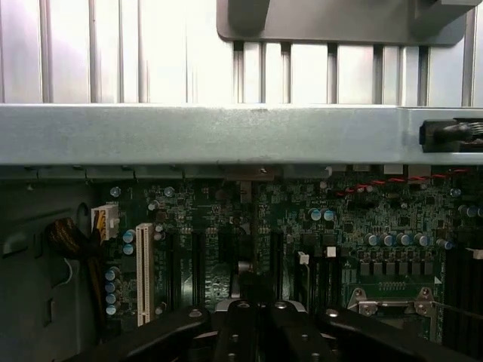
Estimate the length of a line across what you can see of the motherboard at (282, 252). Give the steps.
Physical size ≈ 27.4 cm
Endpoints: (105, 250), (446, 254)
Apparent size = √((446 − 105)² + (254 − 250)²) = 341 px
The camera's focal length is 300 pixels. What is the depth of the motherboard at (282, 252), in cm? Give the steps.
Distance = focal length × physical size ÷ apparent size = 300 × 27.4 ÷ 341 = 24.1 cm
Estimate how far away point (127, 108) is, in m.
0.080
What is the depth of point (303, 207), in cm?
23.5
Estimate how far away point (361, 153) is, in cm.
8.4
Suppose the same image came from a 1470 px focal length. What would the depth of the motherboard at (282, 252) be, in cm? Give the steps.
Distance = focal length × physical size ÷ apparent size = 1470 × 27.4 ÷ 341 = 118.1 cm
